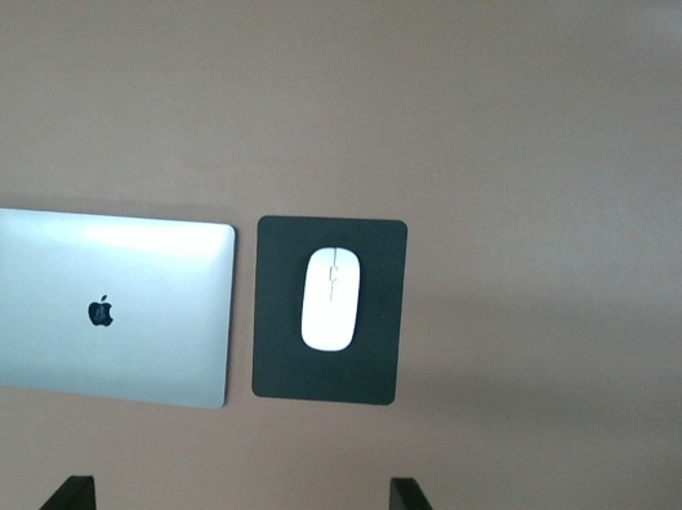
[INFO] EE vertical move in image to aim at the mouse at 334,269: up
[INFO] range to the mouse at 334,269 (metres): 0.536
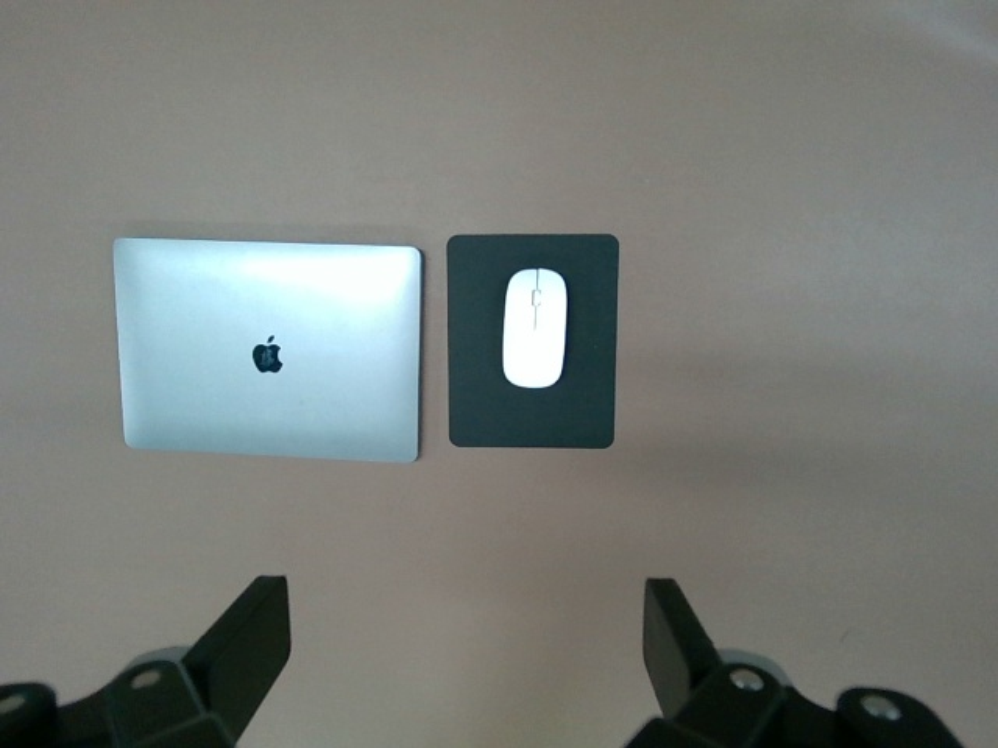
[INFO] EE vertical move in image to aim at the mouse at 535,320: up
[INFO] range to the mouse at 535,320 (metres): 0.568
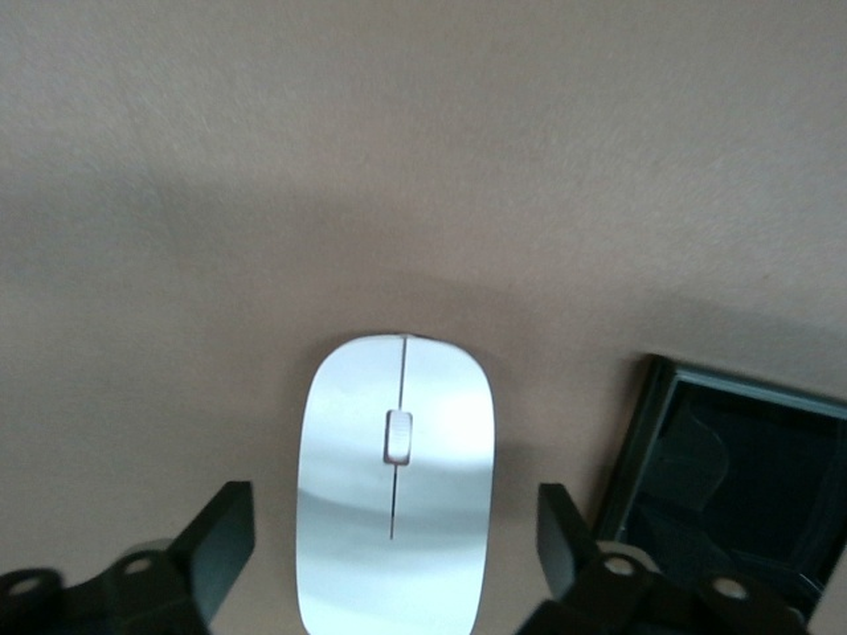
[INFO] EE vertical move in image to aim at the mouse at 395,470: up
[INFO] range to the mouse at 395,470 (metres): 0.142
